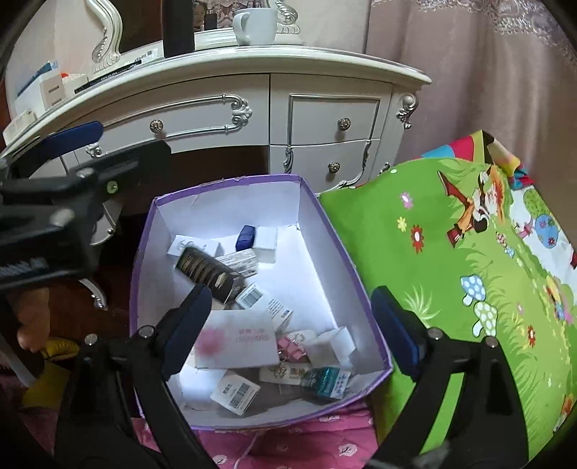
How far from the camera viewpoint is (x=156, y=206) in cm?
28.6

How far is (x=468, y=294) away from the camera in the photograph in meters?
0.206

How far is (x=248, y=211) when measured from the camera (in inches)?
14.02

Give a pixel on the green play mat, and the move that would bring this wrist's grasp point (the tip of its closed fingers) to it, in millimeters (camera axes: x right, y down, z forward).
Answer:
(469, 271), offset (247, 26, 101)

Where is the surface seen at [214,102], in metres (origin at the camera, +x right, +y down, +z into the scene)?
(-0.140, -0.226, 0.346)

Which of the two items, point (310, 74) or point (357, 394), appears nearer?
point (357, 394)

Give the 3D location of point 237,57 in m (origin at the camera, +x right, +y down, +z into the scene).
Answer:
(-0.084, -0.262, 0.265)

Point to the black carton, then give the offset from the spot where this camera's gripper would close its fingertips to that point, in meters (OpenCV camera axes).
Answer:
(207, 271), offset (-0.102, 0.018, 0.125)

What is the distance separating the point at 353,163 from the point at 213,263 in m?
0.400

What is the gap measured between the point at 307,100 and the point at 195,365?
1.425ft

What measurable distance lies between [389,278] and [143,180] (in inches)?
8.90

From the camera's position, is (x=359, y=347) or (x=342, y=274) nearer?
(x=359, y=347)

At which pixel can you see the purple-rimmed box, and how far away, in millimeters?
(326, 224), 276 millimeters

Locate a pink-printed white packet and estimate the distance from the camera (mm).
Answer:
(238, 339), 205 mm

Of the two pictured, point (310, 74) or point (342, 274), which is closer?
point (342, 274)

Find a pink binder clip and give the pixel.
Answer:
[290,348]

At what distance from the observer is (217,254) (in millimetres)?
343

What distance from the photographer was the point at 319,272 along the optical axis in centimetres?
34.1

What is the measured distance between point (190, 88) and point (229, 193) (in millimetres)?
215

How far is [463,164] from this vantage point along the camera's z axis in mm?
273

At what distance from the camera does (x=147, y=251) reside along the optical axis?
0.242m

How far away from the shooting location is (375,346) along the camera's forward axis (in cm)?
17.5
